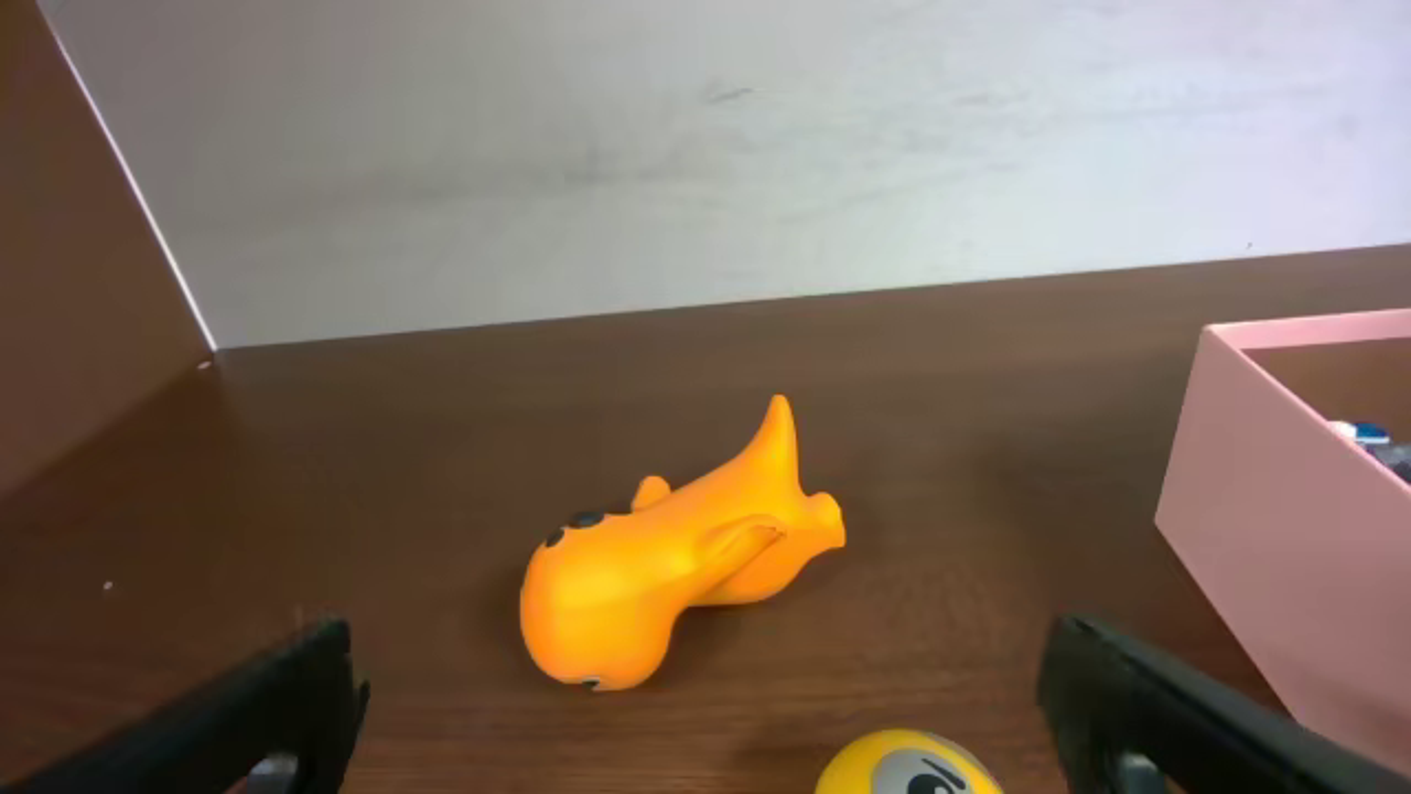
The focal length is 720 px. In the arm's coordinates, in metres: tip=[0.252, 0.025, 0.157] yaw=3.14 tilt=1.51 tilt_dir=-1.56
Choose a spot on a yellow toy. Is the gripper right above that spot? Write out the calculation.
Yellow toy: at (713, 543)
Going straight down, the gripper lands: below the picture
Error right in the picture: about -0.011 m
Error up in the picture: about 0.151 m
Picture right, in the arm's axes = (cos(yaw), sin(yaw)) = (cos(3.14), sin(3.14)) = (-1.000, 0.002)
Picture up, in the arm's axes = (-sin(yaw), cos(yaw)) = (-0.002, -1.000)
Move = error right * picture right + error up * picture up = -0.011 * (-1.000, 0.002) + 0.151 * (-0.002, -1.000) = (0.011, -0.151) m
Goal = tip + move = (0.252, 0.025) + (0.011, -0.151) = (0.263, -0.126) m
Length of the move = sqrt(0.011^2 + (-0.151)^2) = 0.151 m
Lined up (within 0.02 m)? 0.151 >= 0.02, so no
